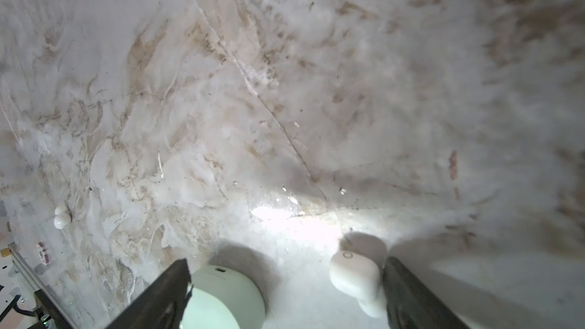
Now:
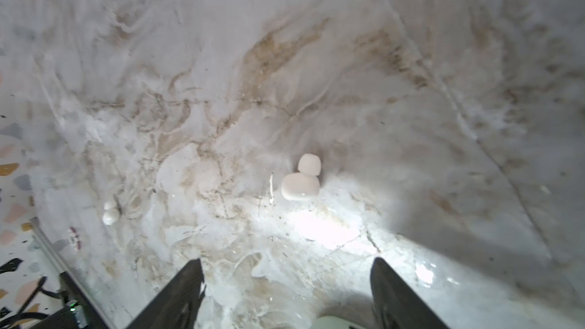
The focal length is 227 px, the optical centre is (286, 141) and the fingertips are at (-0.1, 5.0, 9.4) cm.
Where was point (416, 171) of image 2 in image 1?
[233, 128]
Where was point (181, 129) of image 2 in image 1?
[99, 128]
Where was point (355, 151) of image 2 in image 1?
[200, 120]
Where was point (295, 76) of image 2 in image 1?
[157, 68]
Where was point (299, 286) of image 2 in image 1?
[190, 247]
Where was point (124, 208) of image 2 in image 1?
[73, 211]
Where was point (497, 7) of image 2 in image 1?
out of view
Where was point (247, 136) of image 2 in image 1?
[139, 123]
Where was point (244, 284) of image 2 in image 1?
[158, 257]
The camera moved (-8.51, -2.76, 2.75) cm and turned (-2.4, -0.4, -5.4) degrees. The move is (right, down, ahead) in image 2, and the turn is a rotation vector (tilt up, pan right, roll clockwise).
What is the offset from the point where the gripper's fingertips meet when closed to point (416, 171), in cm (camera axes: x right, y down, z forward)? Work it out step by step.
In image 1: (233, 128)
Lens distortion: small
Corrected for the turn = (233, 128) rotated by (2.4, 0.4, 5.4) degrees = (236, 114)
Shift in x = 236 - 416 = -180 px
Pixels from centre = 236 - 286 = -50 px
Depth = (focal length * move right - pixels from centre * move ahead) / shift = (227 * (-8.51) - (-50) * 2.75) / (-180) = (-1931.77 - (-137.5)) / (-180) = -1794.27 / (-180) = 10.0 cm
Right of the camera = (x - centre x) * depth / focal length = (416 - 286) * 10.0 / 227 = 5.7 cm
Down from the camera = (y - centre y) * depth / focal length = (171 - 141) * 10.0 / 227 = 1.3 cm
From the fingertips = (right, down, depth) - fingertips = (5.7, 1.3, 10.0) - (-0.1, 5.0, 9.4) = (5.8, -3.7, 0.6) cm
Would the fingertips close on that exact spot? no
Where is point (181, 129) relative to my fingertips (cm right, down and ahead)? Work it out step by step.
In image 1: (99, 128)
Lens distortion: small
Corrected for the turn = (99, 128) rotated by (2.4, 0.4, 5.4) degrees = (103, 101)
Shift in x = 103 - 181 = -78 px
Pixels from centre = 103 - 286 = -183 px
Depth = (focal length * move right - pixels from centre * move ahead) / shift = (227 * (-8.51) - (-183) * 2.75) / (-78) = (-1931.77 - (-503.25)) / (-78) = -1428.52 / (-78) = 18.3 cm
Right of the camera = (x - centre x) * depth / focal length = (181 - 286) * 18.3 / 227 = -8.5 cm
Down from the camera = (y - centre y) * depth / focal length = (129 - 141) * 18.3 / 227 = -1.0 cm
From the fingertips = (right, down, depth) - fingertips = (-8.5, -1.0, 18.3) - (-0.1, 5.0, 9.4) = (-8.4, -6.0, 8.9) cm
Would the fingertips close on that exact spot? no
